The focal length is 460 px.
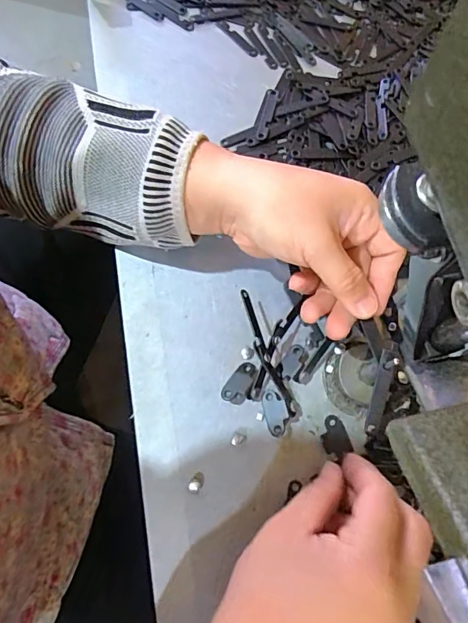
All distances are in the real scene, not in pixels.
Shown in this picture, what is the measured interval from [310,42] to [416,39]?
0.098 m

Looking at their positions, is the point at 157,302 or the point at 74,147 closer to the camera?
the point at 74,147

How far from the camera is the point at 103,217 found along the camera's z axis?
304 millimetres

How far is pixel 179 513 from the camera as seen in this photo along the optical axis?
0.301 m

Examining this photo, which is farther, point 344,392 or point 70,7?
point 70,7

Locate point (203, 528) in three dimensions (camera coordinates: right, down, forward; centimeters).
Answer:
(-1.6, 12.7, 29.7)

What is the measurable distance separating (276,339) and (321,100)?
20.6cm

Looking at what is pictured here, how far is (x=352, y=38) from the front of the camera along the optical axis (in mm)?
388

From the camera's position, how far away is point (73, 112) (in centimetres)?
28.6

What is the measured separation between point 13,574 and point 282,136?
337 mm

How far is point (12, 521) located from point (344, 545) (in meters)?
0.192

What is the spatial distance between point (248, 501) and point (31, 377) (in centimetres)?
16.6

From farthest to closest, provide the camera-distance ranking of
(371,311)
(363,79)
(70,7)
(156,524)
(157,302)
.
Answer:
(70,7)
(363,79)
(157,302)
(156,524)
(371,311)

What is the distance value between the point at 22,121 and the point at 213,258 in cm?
15.0

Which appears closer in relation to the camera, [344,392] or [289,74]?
[344,392]

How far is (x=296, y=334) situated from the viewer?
32.2cm

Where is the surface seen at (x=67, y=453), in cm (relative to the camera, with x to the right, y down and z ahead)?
(-13.2, 11.1, 40.7)

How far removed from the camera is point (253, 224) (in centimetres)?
25.6

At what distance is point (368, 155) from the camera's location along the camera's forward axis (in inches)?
13.54

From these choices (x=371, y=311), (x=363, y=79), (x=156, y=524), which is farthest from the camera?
(x=363, y=79)

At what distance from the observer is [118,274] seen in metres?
0.336

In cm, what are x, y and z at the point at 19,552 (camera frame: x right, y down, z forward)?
(-12.1, 13.5, 29.8)

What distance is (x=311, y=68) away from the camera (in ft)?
1.249
